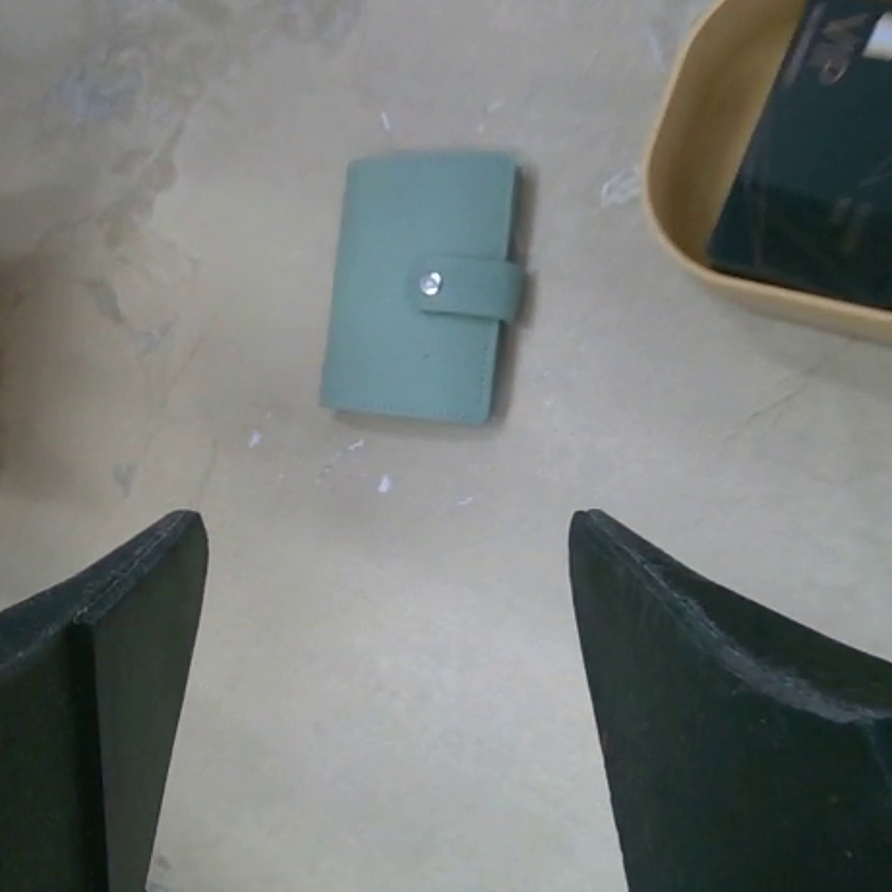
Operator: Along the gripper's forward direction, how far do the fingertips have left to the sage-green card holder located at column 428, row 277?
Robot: 17.0 cm
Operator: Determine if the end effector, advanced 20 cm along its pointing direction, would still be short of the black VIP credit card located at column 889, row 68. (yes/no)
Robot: no
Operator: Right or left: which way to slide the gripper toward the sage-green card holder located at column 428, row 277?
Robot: right
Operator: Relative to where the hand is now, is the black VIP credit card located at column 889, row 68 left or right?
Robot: right
